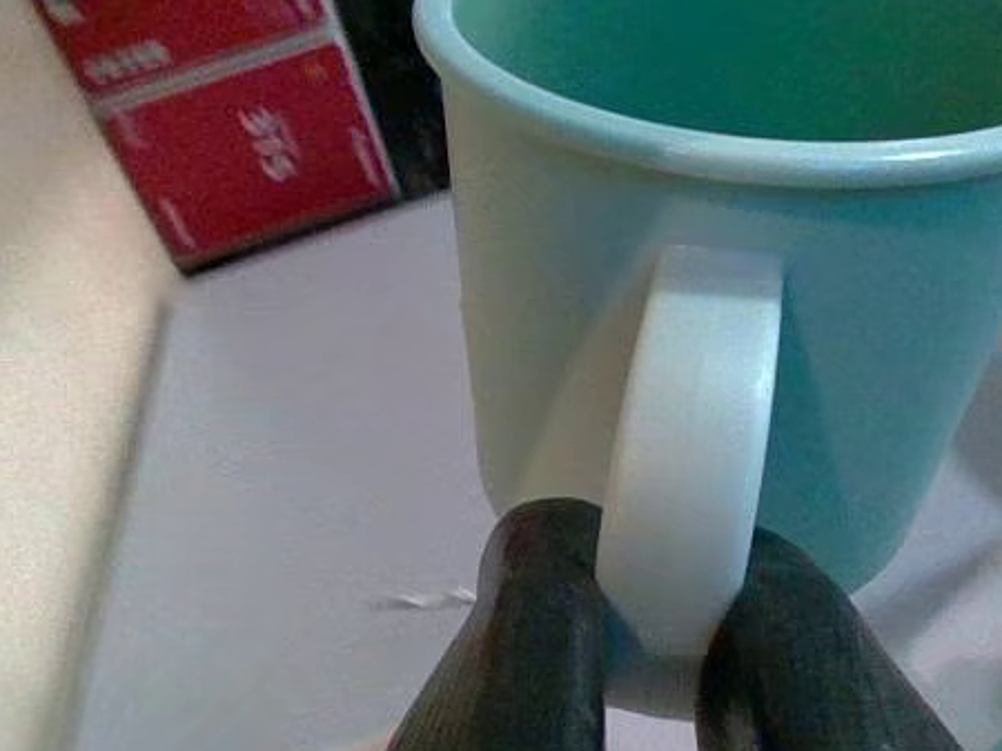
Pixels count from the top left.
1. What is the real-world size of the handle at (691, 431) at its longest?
3.8 cm
